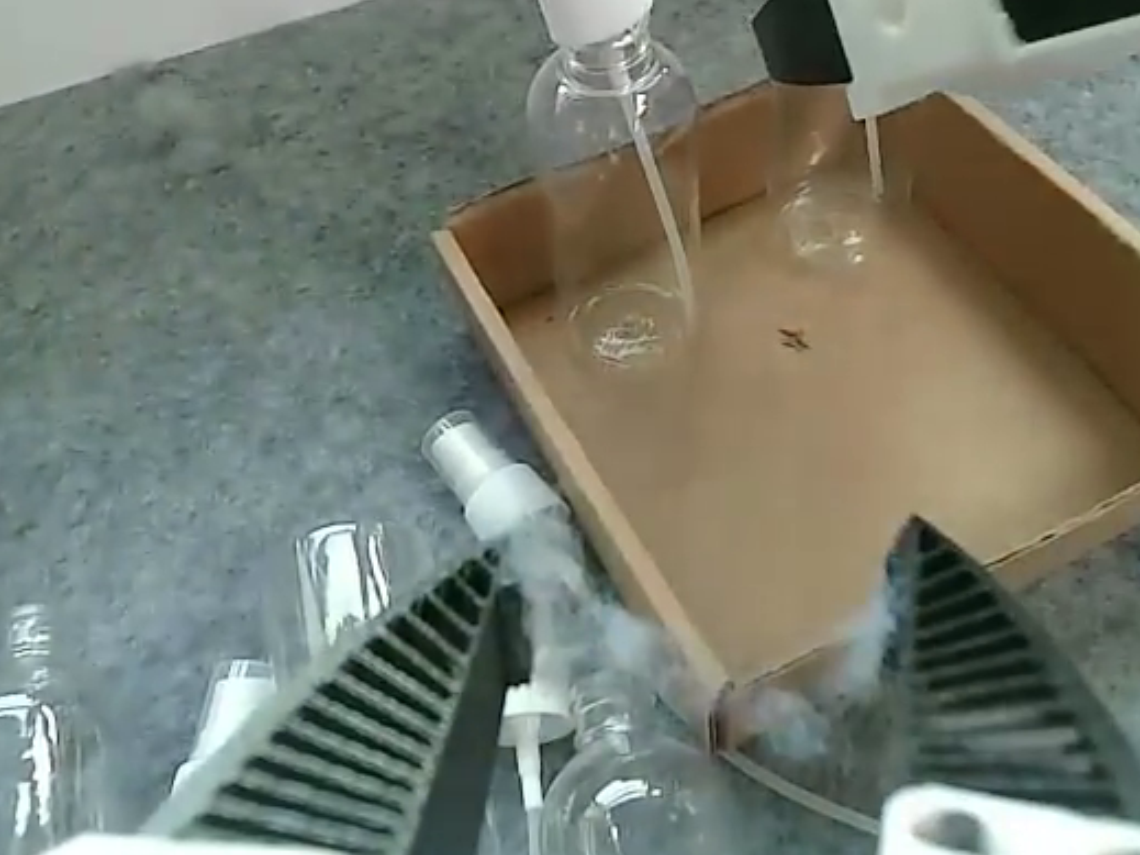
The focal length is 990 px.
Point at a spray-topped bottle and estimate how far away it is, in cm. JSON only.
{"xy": [611, 104], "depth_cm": 22.0}
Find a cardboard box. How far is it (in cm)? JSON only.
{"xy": [1026, 383], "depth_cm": 27.4}
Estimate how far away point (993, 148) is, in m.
0.277
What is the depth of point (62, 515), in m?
0.282
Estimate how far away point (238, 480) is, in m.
0.283
